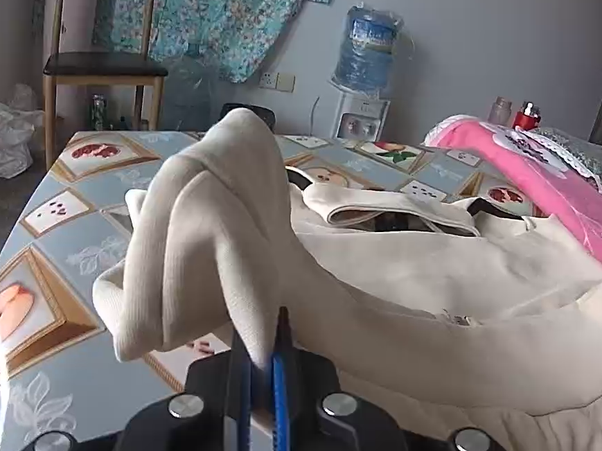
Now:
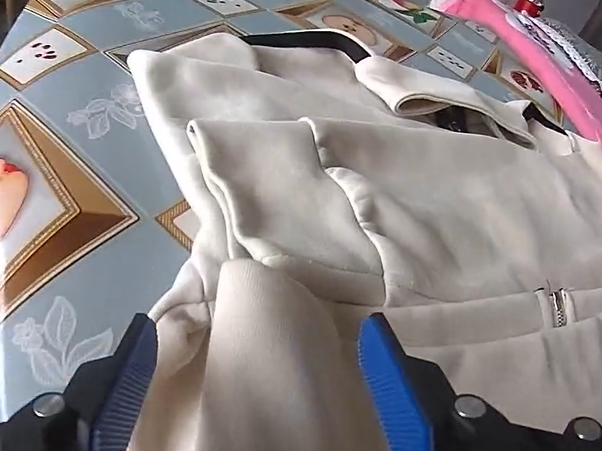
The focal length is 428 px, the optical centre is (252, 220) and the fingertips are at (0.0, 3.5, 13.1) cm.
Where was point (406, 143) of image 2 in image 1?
[328, 244]
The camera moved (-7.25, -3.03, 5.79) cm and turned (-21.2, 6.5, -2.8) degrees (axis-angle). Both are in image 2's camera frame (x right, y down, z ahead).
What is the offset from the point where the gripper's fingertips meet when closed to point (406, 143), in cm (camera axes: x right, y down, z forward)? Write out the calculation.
In image 1: (328, 244)
Lens distortion: small
Corrected for the turn = (328, 244) rotated by (21.2, -6.5, 2.8) degrees = (283, 84)
Disparity in x = 283 - 406 = -123 px
Pixels from centre = 283 - 252 = 31 px
Depth = (focal length × move right - pixels from centre × move ahead) / disparity = (428 × (-7.25) - 31 × 5.79) / (-123) = (-3103 - 179.49) / (-123) = -3282.49 / (-123) = 26.7 cm
Right of the camera ≈ 10.2 cm
Down from the camera ≈ -5.1 cm
From the fingertips = (right, down, depth) - fingertips = (10.2, -5.1, 26.7) - (0.0, 3.5, 13.1) = (10.2, -8.6, 13.6) cm
Is that point where the fingertips would close? no
